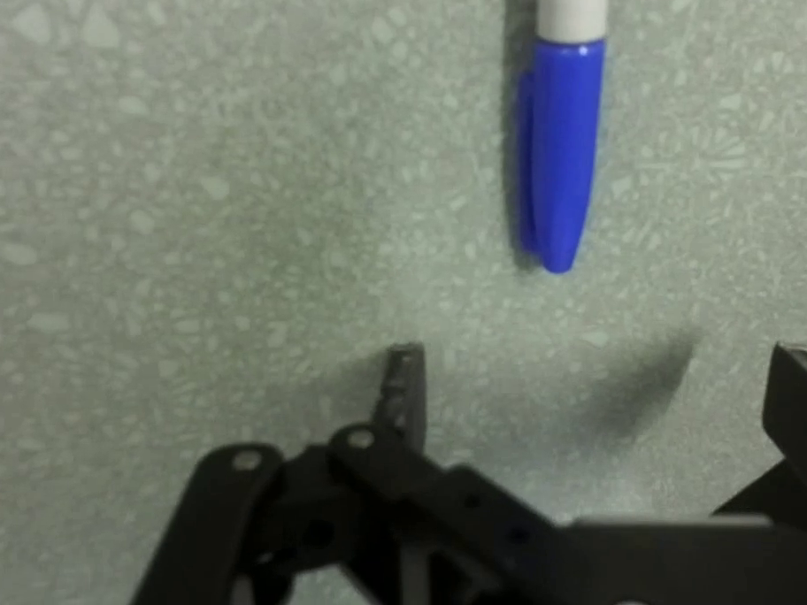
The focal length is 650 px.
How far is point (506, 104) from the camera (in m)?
0.128
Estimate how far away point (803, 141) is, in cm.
14.9
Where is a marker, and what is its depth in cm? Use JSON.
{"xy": [561, 85], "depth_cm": 11.8}
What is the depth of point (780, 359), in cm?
15.3
